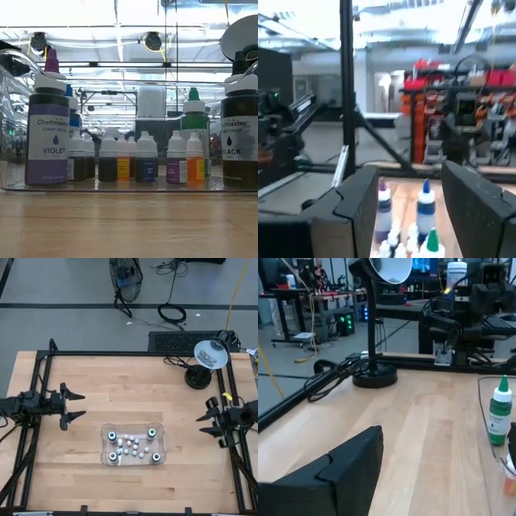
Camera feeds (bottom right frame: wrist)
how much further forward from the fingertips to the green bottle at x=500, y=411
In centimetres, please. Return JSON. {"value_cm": 24.0}
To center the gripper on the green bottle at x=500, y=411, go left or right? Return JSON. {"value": "right"}
